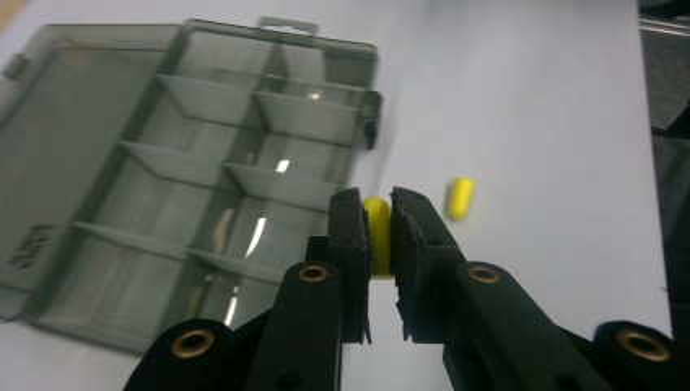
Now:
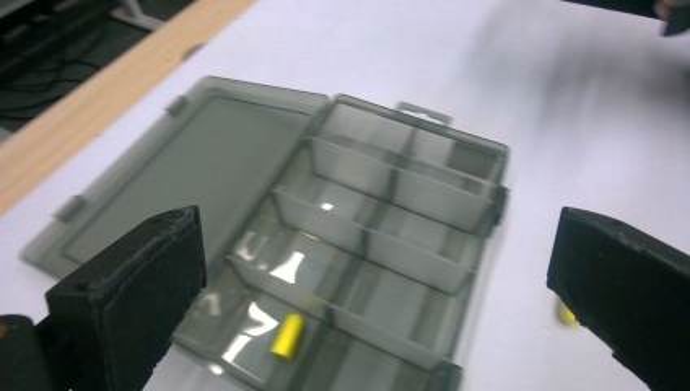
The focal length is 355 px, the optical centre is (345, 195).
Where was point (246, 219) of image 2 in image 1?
[96, 179]
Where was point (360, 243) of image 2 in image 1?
[228, 180]
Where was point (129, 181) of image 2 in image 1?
out of view
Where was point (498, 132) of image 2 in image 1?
[383, 34]
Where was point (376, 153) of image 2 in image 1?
[249, 81]
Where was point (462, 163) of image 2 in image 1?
[339, 74]
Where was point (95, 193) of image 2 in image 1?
out of view
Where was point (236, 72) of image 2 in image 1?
[84, 15]
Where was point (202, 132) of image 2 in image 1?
[52, 93]
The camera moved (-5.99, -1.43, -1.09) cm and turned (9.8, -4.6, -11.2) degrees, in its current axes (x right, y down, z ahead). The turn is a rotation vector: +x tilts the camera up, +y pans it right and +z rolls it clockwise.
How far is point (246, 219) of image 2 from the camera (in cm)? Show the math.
In image 1: (96, 179)
Lens distortion: small
Corrected for the turn = (96, 179) rotated by (-9.8, 4.6, 11.2) degrees = (139, 196)
Parallax in x = 139 − 246 = -107 px
Pixels from centre = 139 − 345 = -206 px
Depth = (focal length × move right − pixels from centre × move ahead) / parallax = (355 × (-5.99) − (-206) × (-1.09)) / (-107) = (-2126.45 − 224.54) / (-107) = -2350.99 / (-107) = 22.0 cm
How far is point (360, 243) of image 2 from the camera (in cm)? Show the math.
In image 1: (228, 180)
Lens distortion: small
Corrected for the turn = (228, 180) rotated by (-9.8, 4.6, 11.2) degrees = (258, 221)
Parallax in x = 258 − 360 = -102 px
Pixels from centre = 258 − 345 = -87 px
Depth = (focal length × move right − pixels from centre × move ahead) / parallax = (355 × (-5.99) − (-87) × (-1.09)) / (-102) = (-2126.45 − 94.83) / (-102) = -2221.28 / (-102) = 21.8 cm
